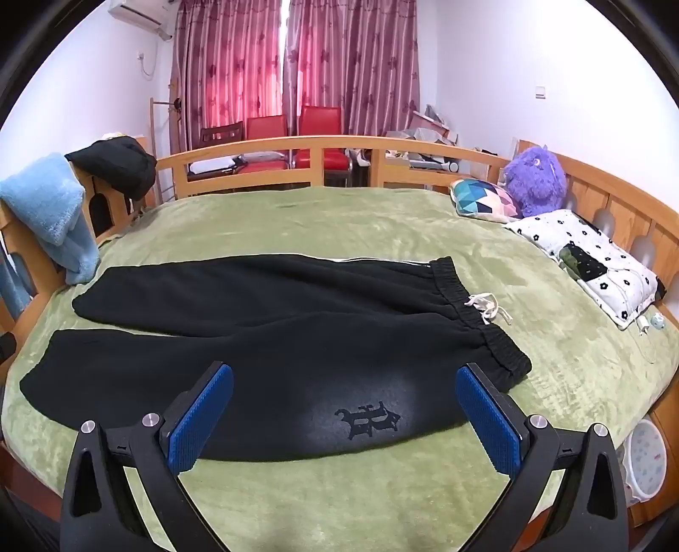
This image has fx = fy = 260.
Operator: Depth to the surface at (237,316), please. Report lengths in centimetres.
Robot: 44.4 cm.
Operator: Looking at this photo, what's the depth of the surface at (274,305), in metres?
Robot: 0.470 m.
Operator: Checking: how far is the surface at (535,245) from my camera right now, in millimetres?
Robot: 791 mm.
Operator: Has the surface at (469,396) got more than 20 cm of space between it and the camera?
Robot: Nope.
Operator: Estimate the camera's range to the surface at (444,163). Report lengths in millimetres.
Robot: 1963 mm.
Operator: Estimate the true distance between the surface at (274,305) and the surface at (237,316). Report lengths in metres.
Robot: 0.072 m.
